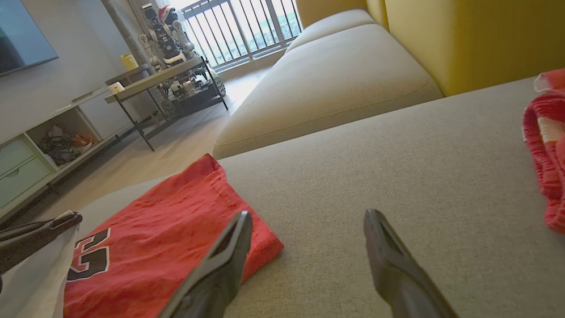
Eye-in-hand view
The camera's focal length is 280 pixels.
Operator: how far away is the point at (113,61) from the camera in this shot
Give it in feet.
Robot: Approximately 11.0 feet
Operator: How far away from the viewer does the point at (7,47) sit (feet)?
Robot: Approximately 7.6 feet
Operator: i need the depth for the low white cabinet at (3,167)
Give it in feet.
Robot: Approximately 6.0 feet
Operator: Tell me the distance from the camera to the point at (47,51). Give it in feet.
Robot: Approximately 8.6 feet
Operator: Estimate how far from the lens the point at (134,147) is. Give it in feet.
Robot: Approximately 8.7 feet
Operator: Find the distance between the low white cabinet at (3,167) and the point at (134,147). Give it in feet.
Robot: Approximately 3.1 feet
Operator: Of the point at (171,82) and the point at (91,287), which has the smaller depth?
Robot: The point at (91,287)
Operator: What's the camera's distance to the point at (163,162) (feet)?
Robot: Approximately 6.4 feet
